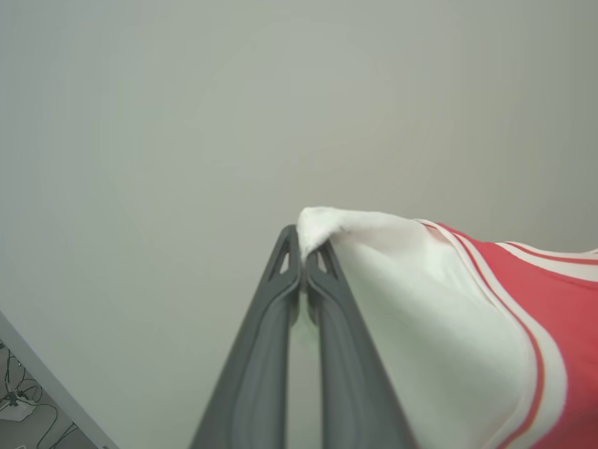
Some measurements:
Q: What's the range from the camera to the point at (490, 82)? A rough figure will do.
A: 0.44 metres.
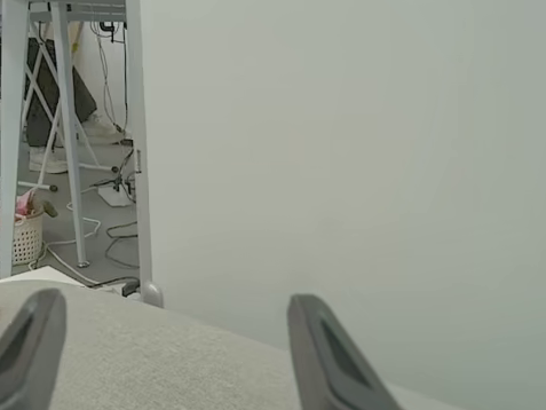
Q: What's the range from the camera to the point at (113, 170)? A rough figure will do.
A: 2.66 metres.
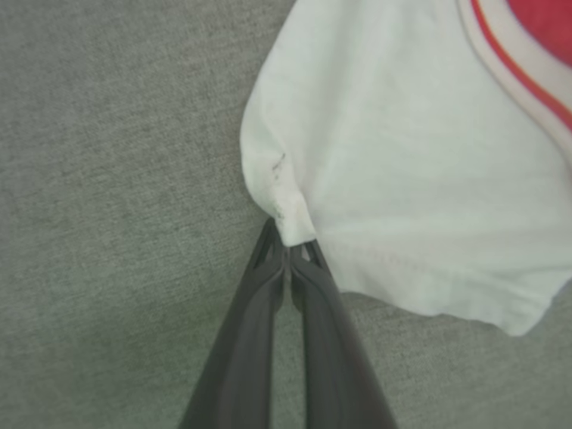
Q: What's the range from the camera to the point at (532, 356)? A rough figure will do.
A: 0.11 metres.
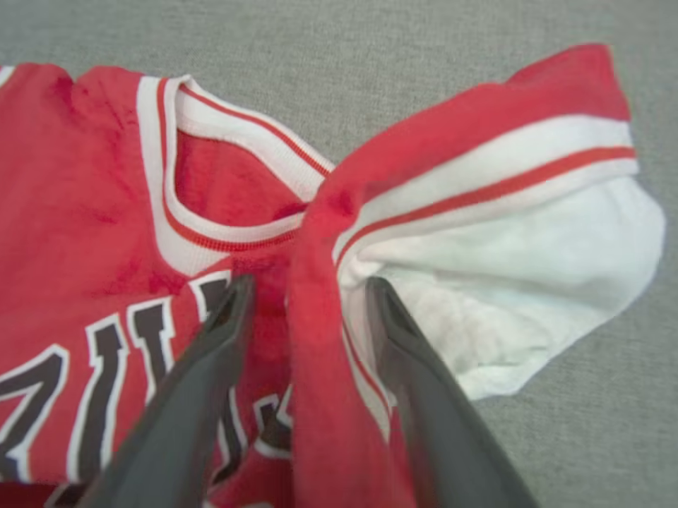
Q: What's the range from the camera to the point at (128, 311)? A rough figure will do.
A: 0.10 metres.
